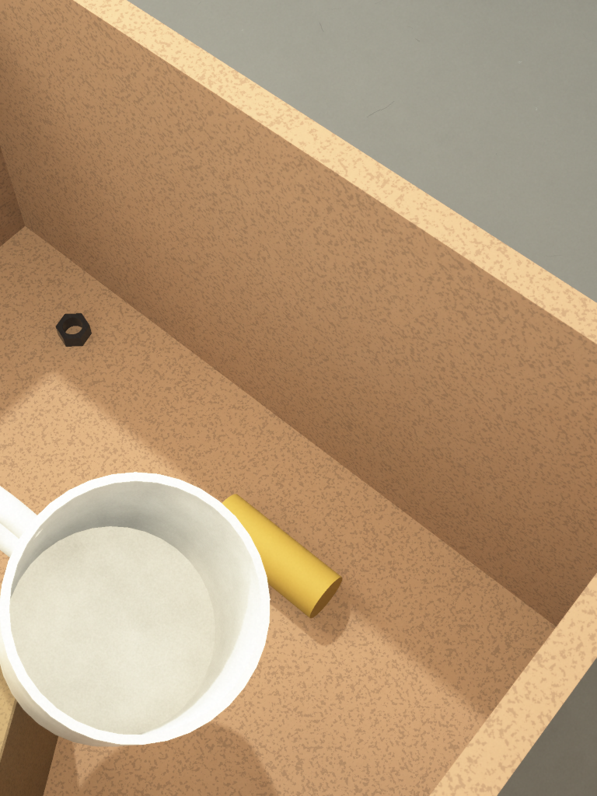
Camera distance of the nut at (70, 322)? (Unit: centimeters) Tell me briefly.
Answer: Estimated at 62.4 centimeters.
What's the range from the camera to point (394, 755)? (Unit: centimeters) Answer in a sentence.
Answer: It's about 51.8 centimeters away.
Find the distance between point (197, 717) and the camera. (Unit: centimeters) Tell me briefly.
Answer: Around 37.1 centimeters.
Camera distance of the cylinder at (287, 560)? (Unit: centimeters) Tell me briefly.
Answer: Close to 53.7 centimeters.
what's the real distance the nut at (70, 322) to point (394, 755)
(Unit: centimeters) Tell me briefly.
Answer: About 28.5 centimeters.
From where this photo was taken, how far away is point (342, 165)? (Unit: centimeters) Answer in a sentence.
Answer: The depth is 40.6 centimeters.
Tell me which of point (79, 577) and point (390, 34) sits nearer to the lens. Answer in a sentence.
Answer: Point (79, 577) sits closer.
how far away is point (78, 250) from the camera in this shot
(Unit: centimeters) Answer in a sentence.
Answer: The depth is 63.0 centimeters.
